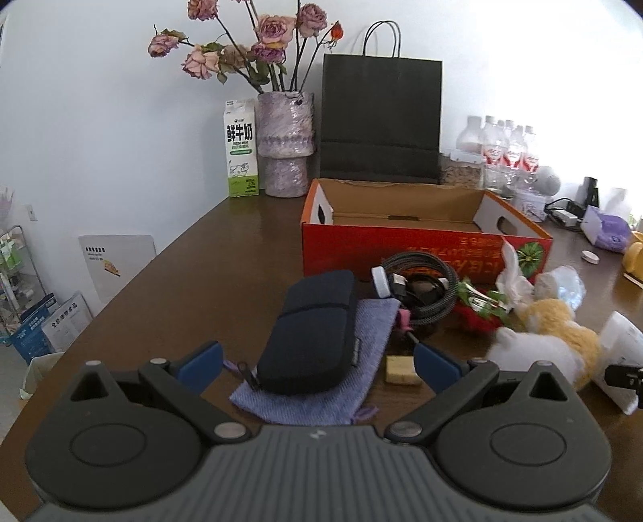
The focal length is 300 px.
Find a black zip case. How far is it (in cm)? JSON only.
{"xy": [310, 331], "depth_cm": 21.9}
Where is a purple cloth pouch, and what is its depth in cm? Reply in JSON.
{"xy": [320, 408], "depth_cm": 19.1}
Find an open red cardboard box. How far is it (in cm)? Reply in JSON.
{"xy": [422, 245], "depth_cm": 31.4}
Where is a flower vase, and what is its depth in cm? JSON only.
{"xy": [285, 145], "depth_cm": 59.6}
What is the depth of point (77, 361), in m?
0.223
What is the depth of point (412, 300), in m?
0.287
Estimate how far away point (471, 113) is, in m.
0.607
